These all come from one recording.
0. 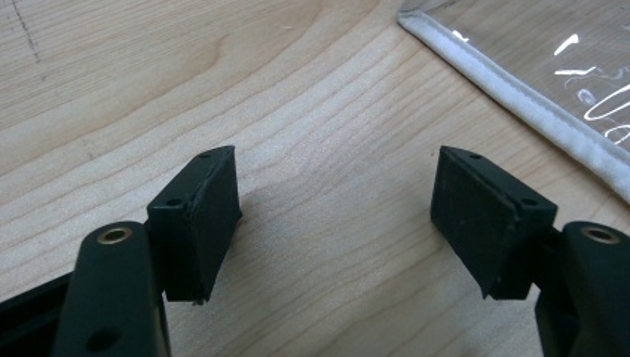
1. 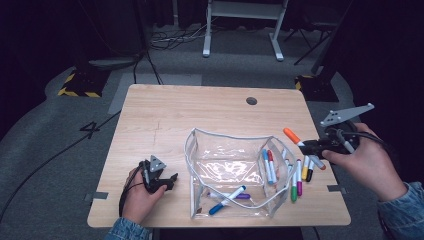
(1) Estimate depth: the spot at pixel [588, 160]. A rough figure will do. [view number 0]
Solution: 109 mm
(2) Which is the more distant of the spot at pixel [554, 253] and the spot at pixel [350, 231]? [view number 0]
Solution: the spot at pixel [350, 231]
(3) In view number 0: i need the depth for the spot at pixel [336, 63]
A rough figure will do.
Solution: 136 mm
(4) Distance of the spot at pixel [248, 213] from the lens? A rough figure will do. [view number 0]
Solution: 107 mm
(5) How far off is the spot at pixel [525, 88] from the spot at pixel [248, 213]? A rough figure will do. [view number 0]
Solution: 113 mm
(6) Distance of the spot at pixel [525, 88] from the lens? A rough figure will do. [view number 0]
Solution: 122 mm
